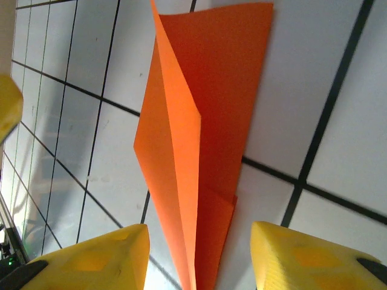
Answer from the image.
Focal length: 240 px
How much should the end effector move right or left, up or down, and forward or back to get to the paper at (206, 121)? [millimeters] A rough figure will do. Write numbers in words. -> Five millimetres right, then twenty-two millimetres up, then sixty-eight millimetres forward
